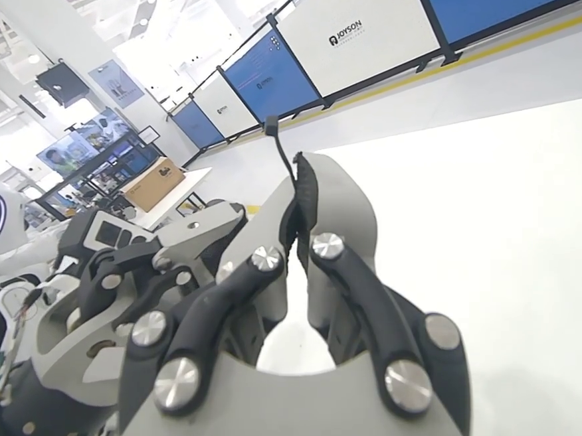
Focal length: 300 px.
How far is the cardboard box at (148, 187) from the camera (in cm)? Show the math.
Real size ~ 29.4 cm
Opposite edges: (132, 202), (174, 164)
Size in the image = sqrt((174 - 132)**2 + (202 - 164)**2) = 57 px
Depth = focal length * real size / size in the image = 300 * 29.4 / 57 = 154.7 cm
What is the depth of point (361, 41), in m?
2.46
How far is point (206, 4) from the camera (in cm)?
510.1
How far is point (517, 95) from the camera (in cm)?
144.9
